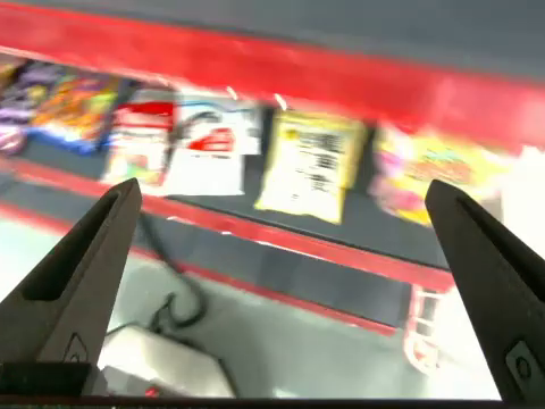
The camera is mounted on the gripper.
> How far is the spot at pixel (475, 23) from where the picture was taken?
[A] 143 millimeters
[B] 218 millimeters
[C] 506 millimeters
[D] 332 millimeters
[B] 218 millimeters
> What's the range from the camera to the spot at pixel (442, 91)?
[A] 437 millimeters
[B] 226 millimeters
[B] 226 millimeters
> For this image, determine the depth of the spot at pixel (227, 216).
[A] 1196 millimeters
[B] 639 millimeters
[B] 639 millimeters
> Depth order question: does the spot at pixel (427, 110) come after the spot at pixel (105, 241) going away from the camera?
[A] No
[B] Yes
[B] Yes
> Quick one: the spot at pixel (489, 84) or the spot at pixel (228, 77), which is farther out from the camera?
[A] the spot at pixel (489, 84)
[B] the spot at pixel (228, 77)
[B] the spot at pixel (228, 77)
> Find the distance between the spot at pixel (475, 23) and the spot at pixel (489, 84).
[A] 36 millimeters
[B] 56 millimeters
[A] 36 millimeters
